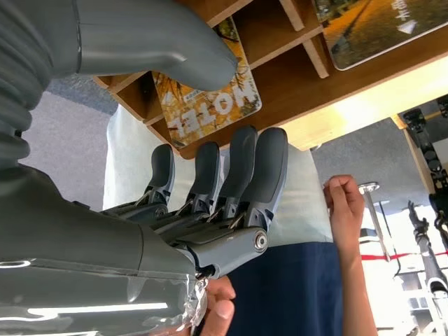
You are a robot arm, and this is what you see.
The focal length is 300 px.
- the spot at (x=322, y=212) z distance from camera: 0.49 metres.
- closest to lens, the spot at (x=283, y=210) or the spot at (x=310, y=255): The spot at (x=310, y=255).
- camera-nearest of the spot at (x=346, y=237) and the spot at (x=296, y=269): The spot at (x=296, y=269).
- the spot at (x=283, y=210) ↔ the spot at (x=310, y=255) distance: 0.09 metres.
